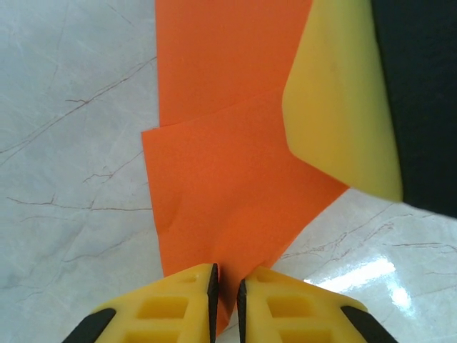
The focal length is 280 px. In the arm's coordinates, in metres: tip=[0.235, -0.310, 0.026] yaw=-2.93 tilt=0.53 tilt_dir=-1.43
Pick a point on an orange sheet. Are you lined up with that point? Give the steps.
Orange sheet: pixel (233, 198)
Spot straight below the gripper: (226, 278)
Gap right in the picture ≈ 0.003 m
Gap up in the picture ≈ 0.027 m
Picture right, in the arm's axes = (cos(yaw), sin(yaw)) = (cos(-2.93), sin(-2.93)) = (-0.978, -0.210)
Picture up, in the arm's axes = (-sin(yaw), cos(yaw)) = (0.210, -0.978)
Move = gap right · picture right + gap up · picture up = 0.003 · (-0.978, -0.210) + 0.027 · (0.210, -0.978) = (0.003, -0.027) m
Target = tip + move = (0.235, -0.310) + (0.003, -0.027) = (0.238, -0.337) m
Length of the move = √(0.003² + (-0.027)²) = 0.027 m
Lined up (within 0.02 m)? 0.027 ≥ 0.02, so no
